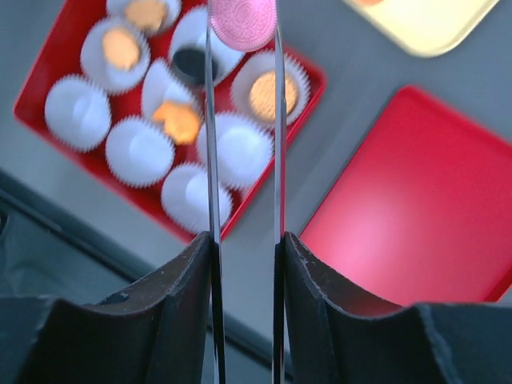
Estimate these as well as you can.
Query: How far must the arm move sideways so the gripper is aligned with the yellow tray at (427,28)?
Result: It's 17 centimetres right.
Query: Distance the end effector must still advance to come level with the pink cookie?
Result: 11 centimetres from the fingertips.
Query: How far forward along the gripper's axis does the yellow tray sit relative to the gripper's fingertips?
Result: That'd be 24 centimetres.
